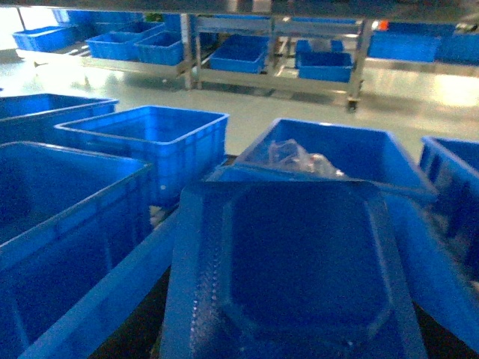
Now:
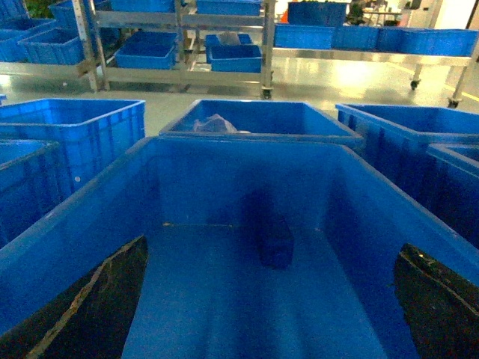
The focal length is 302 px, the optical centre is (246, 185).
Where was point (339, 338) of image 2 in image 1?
out of view
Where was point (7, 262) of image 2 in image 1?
[107, 291]
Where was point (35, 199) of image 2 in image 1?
[129, 211]
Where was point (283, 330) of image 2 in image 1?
out of view
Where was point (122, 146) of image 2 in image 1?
[204, 157]
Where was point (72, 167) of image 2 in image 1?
[160, 177]
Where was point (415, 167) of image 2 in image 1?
out of view
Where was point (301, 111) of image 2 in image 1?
[381, 143]
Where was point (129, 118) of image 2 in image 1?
[213, 132]
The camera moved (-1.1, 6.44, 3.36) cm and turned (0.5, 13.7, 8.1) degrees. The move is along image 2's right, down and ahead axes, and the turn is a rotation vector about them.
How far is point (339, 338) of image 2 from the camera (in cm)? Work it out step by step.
Same point in image 1: out of view, so can't triangulate
Estimated depth ≈ 33.0 cm
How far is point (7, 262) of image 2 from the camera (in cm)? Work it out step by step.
Same point in image 1: (107, 291)
Lens distortion: small
Corrected for the turn = (107, 291) rotated by (-0.5, -13.7, -8.1) degrees = (27, 337)
Disparity in y = 337 − 262 = 75 px
Pixels from centre = 337 − 185 = 152 px
Depth = (focal length × move down − pixels from centre × move ahead) / disparity = (302 × 6.44 − 152 × 3.36) / 75 = (1944.88 − 510.72) / 75 = 1434.16 / 75 = 19.1 cm
